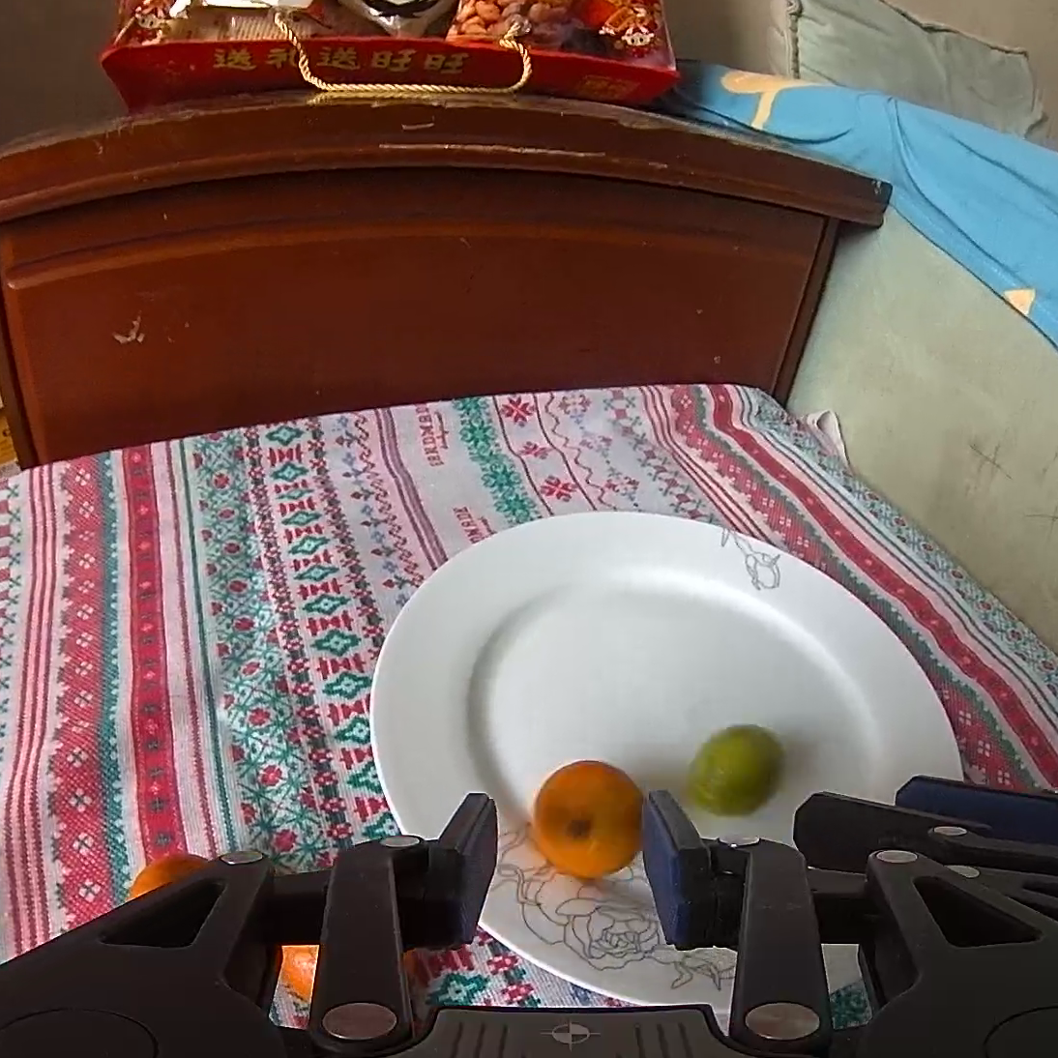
Mirror this picture across its horizontal midline: is the green fruit located at column 735, row 770 now left or right of centre?
A. right
B. left
A
Starting from the centre of the picture, which direction leads toward the white plate located at column 813, row 607, right or left?
A. left
B. right
B
Left or right: which direction should I push the green fruit located at column 735, row 770 to widen its gap from the photo's centre line?
A. right
B. left
A
